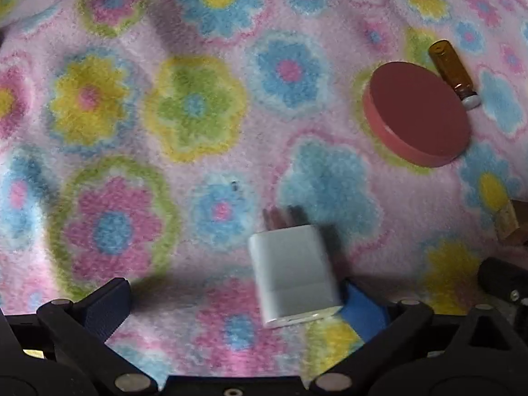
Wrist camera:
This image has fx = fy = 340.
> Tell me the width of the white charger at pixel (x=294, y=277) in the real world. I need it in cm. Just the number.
3.2
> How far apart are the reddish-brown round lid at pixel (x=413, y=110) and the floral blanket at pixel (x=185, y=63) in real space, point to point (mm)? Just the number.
143
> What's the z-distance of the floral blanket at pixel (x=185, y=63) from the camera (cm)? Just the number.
19.8
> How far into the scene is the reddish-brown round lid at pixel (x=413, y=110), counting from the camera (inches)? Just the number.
7.1
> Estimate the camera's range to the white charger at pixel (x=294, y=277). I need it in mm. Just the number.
135
